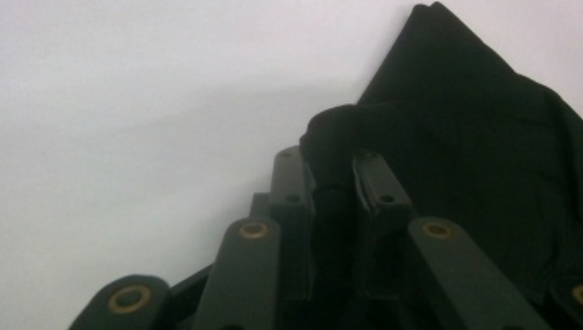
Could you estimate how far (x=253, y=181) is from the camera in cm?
13.9

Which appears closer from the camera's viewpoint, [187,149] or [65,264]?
[65,264]

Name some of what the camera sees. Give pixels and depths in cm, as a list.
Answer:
- cloth (499, 170): 18.7 cm

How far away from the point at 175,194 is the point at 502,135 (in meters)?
0.18

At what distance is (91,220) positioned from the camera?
0.376 feet

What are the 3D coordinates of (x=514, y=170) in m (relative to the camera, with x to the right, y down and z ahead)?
(0.122, 0.003, 0.192)

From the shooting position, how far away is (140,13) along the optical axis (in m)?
0.14

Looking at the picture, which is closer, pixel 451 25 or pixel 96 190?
pixel 96 190

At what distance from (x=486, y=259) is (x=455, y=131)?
0.13 meters

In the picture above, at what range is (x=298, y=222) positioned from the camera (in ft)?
0.26

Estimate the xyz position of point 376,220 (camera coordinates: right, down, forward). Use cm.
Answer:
(1.9, 1.2, 7.7)

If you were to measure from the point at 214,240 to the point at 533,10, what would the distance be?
28.2 centimetres

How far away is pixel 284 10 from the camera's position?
6.53 inches

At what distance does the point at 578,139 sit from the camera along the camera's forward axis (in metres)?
0.22

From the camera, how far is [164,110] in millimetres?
133

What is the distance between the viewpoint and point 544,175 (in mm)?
201

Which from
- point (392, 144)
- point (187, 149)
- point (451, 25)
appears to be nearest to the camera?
point (187, 149)
